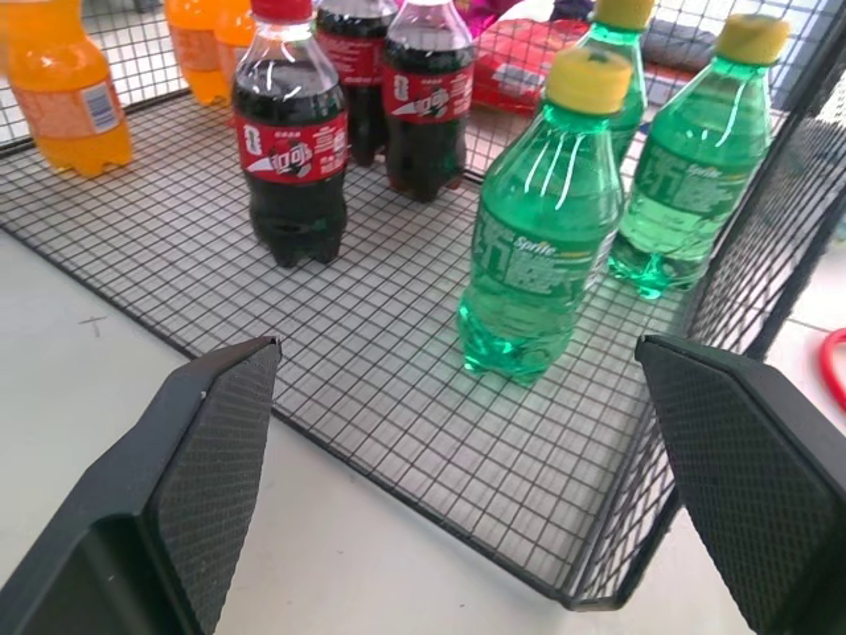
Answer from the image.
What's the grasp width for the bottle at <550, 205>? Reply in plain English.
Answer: I'd put it at 5.9cm.
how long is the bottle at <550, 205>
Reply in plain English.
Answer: I'd put the bottle at <550, 205> at 15.8cm.
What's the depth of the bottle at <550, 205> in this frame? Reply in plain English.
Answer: I'd say 21.2cm.
